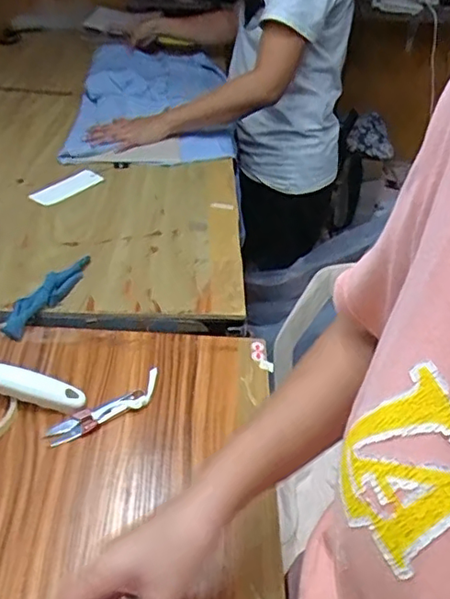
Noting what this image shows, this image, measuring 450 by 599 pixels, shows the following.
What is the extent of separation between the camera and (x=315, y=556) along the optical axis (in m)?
0.389

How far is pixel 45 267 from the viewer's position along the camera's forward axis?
0.741m

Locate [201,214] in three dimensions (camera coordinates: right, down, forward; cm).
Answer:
(-3.7, -13.3, 89.5)

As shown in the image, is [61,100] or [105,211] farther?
[61,100]

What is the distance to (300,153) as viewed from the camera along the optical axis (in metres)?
1.222

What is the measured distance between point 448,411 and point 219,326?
0.486 m

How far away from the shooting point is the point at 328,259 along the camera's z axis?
4.532 feet

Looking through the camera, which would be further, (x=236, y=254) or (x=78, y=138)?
(x=78, y=138)

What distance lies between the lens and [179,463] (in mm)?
535

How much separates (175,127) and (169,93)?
232 millimetres

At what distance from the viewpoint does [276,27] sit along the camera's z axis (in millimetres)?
987

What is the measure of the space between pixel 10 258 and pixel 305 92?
2.360ft

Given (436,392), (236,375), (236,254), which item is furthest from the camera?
(236,254)

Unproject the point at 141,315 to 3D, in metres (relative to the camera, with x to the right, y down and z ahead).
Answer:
(-0.099, 0.018, 0.679)

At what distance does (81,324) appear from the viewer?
2.214 ft

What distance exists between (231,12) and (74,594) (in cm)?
169.2

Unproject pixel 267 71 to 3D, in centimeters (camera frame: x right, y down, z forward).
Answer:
(7.6, -41.1, 103.3)

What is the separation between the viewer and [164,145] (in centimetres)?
105.9

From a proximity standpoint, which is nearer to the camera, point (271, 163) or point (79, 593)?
point (79, 593)

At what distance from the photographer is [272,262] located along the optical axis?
1371mm

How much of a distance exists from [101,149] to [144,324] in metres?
0.481

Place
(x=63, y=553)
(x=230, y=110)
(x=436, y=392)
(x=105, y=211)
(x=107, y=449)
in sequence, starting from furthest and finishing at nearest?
(x=230, y=110)
(x=105, y=211)
(x=107, y=449)
(x=63, y=553)
(x=436, y=392)

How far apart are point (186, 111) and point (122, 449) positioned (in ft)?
2.411
